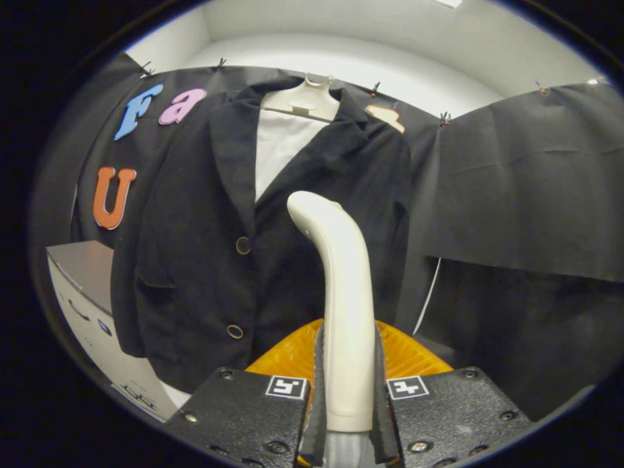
Is the dark jacket seen at (205, 245) in excess of 480 mm from the lens?
no
Is pixel (363, 76) in excess of 360 mm from the lens?
yes
Is pixel (475, 271) in excess of 1000 mm from the lens?
no
Is the white shirt seen at (276, 148) in excess of 100 mm from the lens?
yes
Is pixel (349, 130) in excess of 200 mm from the lens?
yes
Is pixel (254, 204) in excess of 160 mm from the lens?
yes
